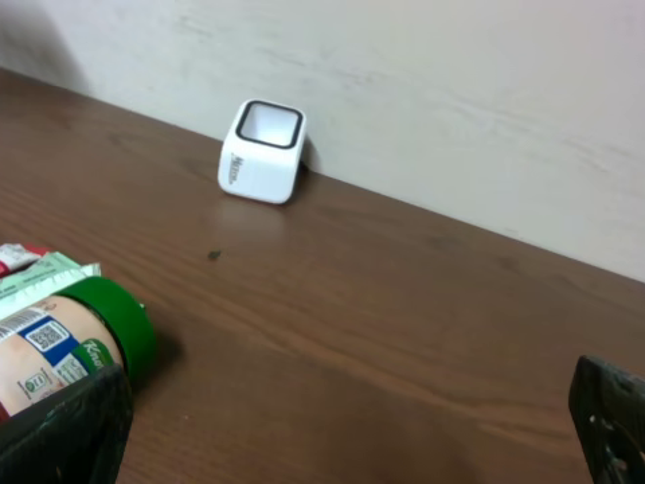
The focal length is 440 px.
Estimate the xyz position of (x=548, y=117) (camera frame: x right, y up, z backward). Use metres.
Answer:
(0.271, 0.149, -0.505)

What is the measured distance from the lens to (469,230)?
572 millimetres

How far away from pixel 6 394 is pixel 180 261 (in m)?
0.202

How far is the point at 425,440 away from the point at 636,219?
44.0cm

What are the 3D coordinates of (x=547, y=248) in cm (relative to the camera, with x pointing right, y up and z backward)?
(30.7, -0.8, -57.7)

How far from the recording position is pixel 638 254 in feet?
1.797

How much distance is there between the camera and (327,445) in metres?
0.267

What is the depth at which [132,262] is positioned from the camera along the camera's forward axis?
373mm

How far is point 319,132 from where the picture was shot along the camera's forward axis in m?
0.590

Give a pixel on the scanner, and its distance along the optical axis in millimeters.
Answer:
(264, 151), 477 millimeters

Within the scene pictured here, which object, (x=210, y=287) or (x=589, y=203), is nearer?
(x=210, y=287)

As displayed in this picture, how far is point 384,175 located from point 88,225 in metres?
0.361

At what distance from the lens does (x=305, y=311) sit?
368 millimetres

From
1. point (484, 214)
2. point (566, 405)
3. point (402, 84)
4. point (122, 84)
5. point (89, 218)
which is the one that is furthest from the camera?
point (122, 84)

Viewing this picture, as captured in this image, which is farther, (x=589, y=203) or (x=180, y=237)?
(x=589, y=203)

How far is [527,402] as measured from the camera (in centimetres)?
33.1

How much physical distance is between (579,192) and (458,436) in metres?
0.388

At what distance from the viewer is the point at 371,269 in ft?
1.451

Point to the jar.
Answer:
[39,351]
